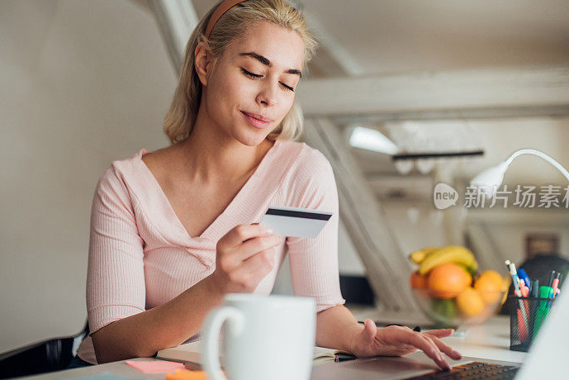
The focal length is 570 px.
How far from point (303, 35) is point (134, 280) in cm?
65

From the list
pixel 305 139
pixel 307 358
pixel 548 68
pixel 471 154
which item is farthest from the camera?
pixel 471 154

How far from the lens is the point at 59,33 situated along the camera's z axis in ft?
8.35

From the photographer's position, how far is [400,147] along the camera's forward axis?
410cm

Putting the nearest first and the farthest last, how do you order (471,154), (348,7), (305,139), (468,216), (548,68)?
(548,68)
(305,139)
(348,7)
(471,154)
(468,216)

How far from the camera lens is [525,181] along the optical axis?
238cm

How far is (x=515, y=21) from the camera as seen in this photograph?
9.17 ft

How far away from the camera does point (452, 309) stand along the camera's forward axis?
145 centimetres

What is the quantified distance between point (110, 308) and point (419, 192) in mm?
6344

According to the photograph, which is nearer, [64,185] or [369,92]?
[369,92]

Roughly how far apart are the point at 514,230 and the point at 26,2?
6211 millimetres

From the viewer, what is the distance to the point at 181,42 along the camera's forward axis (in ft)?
6.64

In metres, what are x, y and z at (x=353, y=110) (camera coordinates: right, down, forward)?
(0.26, -0.30, 2.17)

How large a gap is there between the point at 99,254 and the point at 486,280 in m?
0.92

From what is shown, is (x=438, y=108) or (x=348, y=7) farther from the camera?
(x=348, y=7)

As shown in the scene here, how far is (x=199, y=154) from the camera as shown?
1.35 metres

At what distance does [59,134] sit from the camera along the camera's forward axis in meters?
2.56

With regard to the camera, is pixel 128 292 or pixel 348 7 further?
pixel 348 7

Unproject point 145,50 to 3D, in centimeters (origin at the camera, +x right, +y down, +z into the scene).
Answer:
(-76, -76, 314)

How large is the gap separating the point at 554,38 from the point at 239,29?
230cm

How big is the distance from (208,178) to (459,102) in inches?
43.6

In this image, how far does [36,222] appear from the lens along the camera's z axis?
247 centimetres

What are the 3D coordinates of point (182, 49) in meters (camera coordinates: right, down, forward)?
(-0.36, -0.50, 2.02)
